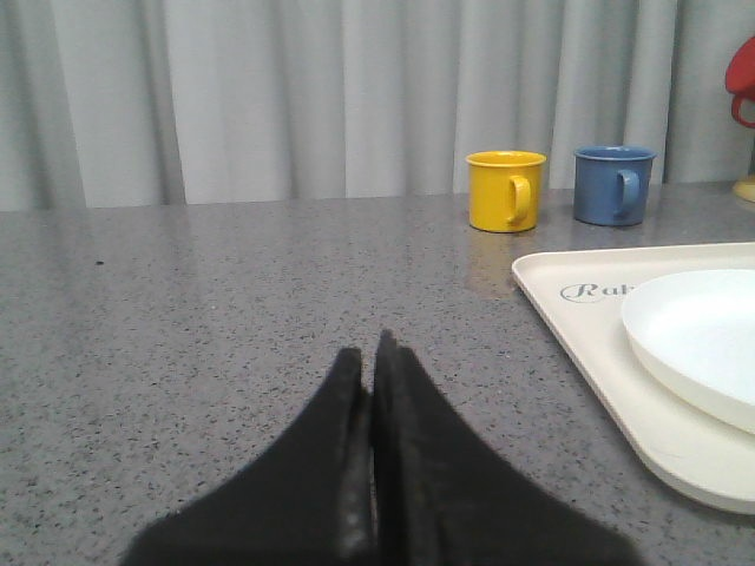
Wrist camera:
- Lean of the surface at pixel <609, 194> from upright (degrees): 5°
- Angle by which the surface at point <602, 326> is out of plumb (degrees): 90°
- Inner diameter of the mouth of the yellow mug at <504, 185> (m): 0.069 m
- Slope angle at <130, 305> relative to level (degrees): 0°
